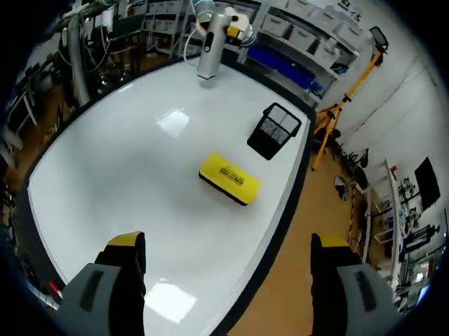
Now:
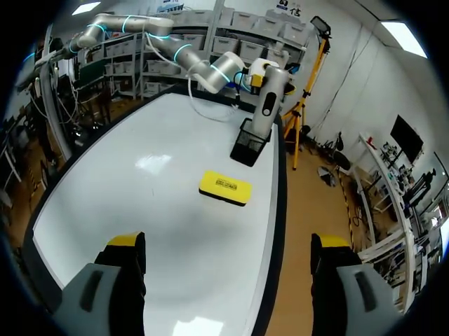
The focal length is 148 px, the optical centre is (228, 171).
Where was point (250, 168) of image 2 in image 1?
[266, 161]
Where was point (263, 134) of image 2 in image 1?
[289, 127]
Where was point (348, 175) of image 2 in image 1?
[362, 194]
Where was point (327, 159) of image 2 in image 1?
[348, 171]
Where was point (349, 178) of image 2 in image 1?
[362, 198]
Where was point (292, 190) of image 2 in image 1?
[304, 190]
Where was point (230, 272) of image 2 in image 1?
[204, 274]
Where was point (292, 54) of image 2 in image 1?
[343, 55]
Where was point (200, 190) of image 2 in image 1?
[200, 173]
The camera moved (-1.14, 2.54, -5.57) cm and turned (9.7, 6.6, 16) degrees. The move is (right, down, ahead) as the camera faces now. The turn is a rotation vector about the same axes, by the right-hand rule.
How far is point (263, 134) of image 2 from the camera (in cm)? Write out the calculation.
In image 1: (289, 127)
Lens distortion: too large to triangulate
Depth by eye: about 33.4 cm
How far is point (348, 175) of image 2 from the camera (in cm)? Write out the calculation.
In image 1: (362, 194)
Lens distortion: too large to triangulate
Depth by eye: about 201.6 cm
